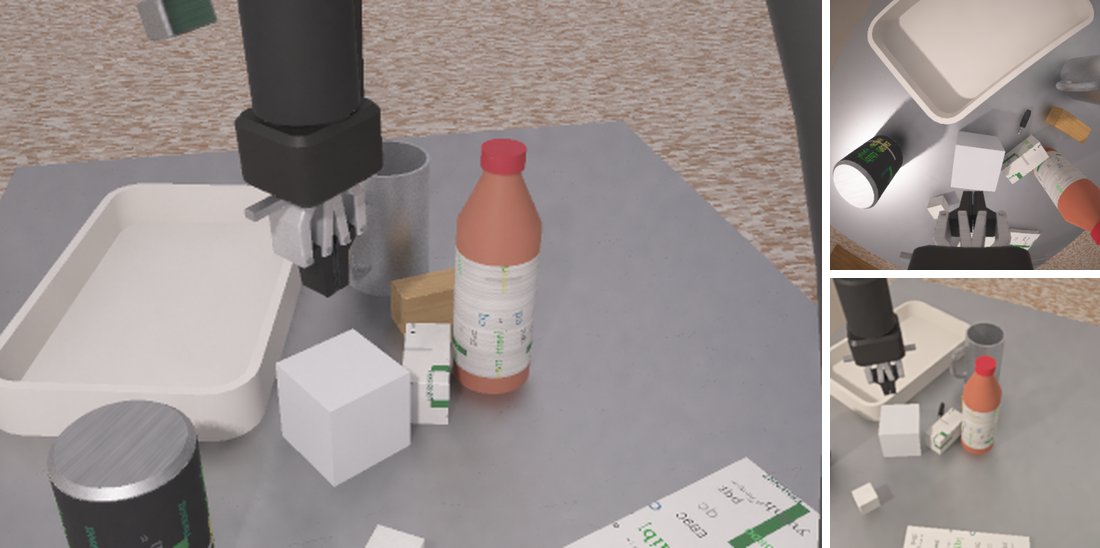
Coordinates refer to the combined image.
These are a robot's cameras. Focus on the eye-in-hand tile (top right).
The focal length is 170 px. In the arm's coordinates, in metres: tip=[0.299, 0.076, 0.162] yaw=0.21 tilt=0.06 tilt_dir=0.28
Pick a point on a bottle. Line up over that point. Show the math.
Bottle: at (1075, 196)
Where the gripper would land: (971, 167)
Offset right in the image: about 0.116 m
Offset up in the image: about -0.011 m
Image right, in the arm's axes = (cos(yaw), sin(yaw)) = (cos(0.21), sin(0.21)) = (0.978, 0.208)
Image up, in the arm's axes = (-sin(yaw), cos(yaw)) = (-0.208, 0.978)
Move = offset right * image right + offset up * image up = 0.116 * (0.978, 0.208) + (-0.011) * (-0.208, 0.978) = (0.116, 0.013) m
New position = tip + move = (0.299, 0.076) + (0.116, 0.013) = (0.415, 0.089) m
Distance to move = sqrt(0.116^2 + 0.013^2) = 0.117 m
Lined up before the move (within 0.02 m)? 0.117 >= 0.02, so no
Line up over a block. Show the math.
Block: at (977, 161)
Where the gripper would land: (971, 167)
Offset right in the image: about 0.007 m
Offset up in the image: about 0.009 m
Image right, in the arm's axes = (cos(yaw), sin(yaw)) = (cos(0.21), sin(0.21)) = (0.978, 0.208)
Image up, in the arm's axes = (-sin(yaw), cos(yaw)) = (-0.208, 0.978)
Move = offset right * image right + offset up * image up = 0.007 * (0.978, 0.208) + 0.009 * (-0.208, 0.978) = (0.005, 0.010) m
New position = tip + move = (0.299, 0.076) + (0.005, 0.010) = (0.304, 0.086) m
Distance to move = sqrt(0.005^2 + 0.010^2) = 0.011 m
Lined up before the move (within 0.02 m)? 0.011 < 0.02, so yes
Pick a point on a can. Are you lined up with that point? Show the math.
Can: at (867, 171)
Where the gripper would land: (971, 167)
Offset right in the image: about -0.123 m
Offset up in the image: about 0.016 m (as if seen from straight overhead; perspective puts the point's pixel below the landing spot)
Image right, in the arm's axes = (cos(yaw), sin(yaw)) = (cos(0.21), sin(0.21)) = (0.978, 0.208)
Image up, in the arm's axes = (-sin(yaw), cos(yaw)) = (-0.208, 0.978)
Move = offset right * image right + offset up * image up = -0.123 * (0.978, 0.208) + 0.016 * (-0.208, 0.978) = (-0.124, -0.010) m
New position = tip + move = (0.299, 0.076) + (-0.124, -0.010) = (0.175, 0.066) m
Distance to move = sqrt((-0.124)^2 + (-0.010)^2) = 0.124 m
Lined up (within 0.02 m)? 0.124 >= 0.02, so no
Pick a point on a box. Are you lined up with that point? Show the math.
Box: at (1023, 159)
Where the gripper would land: (971, 167)
Offset right in the image: about 0.079 m
Offset up in the image: about -0.004 m
Image right, in the arm's axes = (cos(yaw), sin(yaw)) = (cos(0.21), sin(0.21)) = (0.978, 0.208)
Image up, in the arm's axes = (-sin(yaw), cos(yaw)) = (-0.208, 0.978)
Move = offset right * image right + offset up * image up = 0.079 * (0.978, 0.208) + (-0.004) * (-0.208, 0.978) = (0.078, 0.013) m
New position = tip + move = (0.299, 0.076) + (0.078, 0.013) = (0.377, 0.089) m
Distance to move = sqrt(0.078^2 + 0.013^2) = 0.079 m
Lined up (within 0.02 m)? 0.079 >= 0.02, so no
